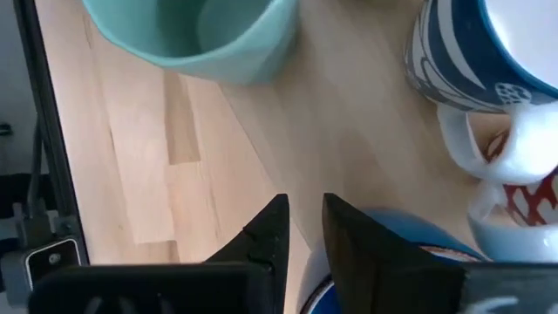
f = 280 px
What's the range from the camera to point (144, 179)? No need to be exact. about 26 cm
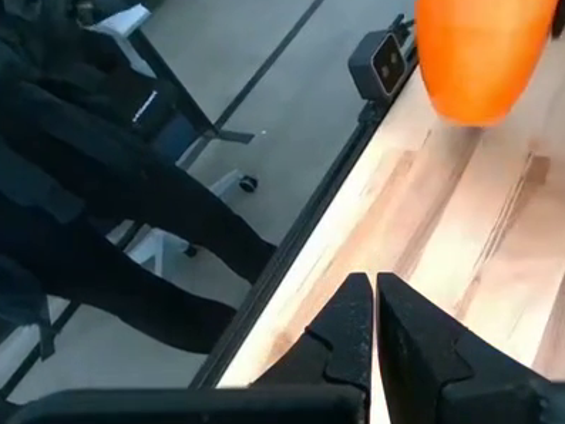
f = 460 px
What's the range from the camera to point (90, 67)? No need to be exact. about 139 cm
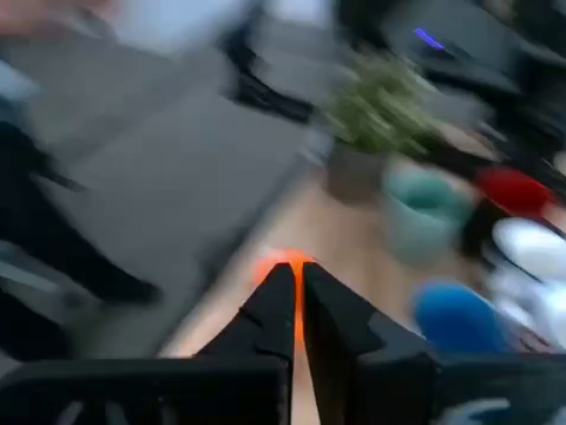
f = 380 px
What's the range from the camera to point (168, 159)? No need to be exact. about 201 cm
